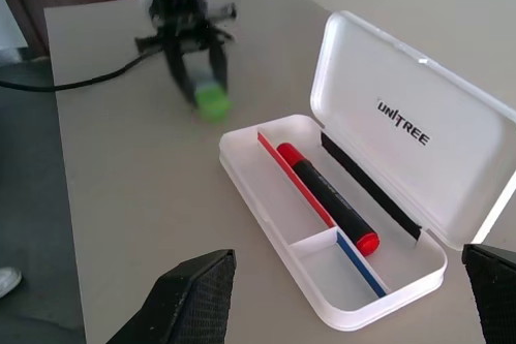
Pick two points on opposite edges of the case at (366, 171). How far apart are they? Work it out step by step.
Real size ≈ 14.7 cm
Edge pixels: (284, 264), (454, 74)
Apparent size = √((454 - 284)² + (264 - 74)²) = 255 px
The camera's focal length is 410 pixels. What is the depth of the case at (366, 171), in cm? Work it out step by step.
Distance from the camera = focal length · real size / apparent size = 410 · 14.7 / 255 = 23.6 cm
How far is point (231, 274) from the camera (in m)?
0.102
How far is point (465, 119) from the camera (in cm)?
22.6
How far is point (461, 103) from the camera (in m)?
0.226
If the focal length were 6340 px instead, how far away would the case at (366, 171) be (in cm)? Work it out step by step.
Distance from the camera = focal length · real size / apparent size = 6340 · 14.7 / 255 = 365.5 cm
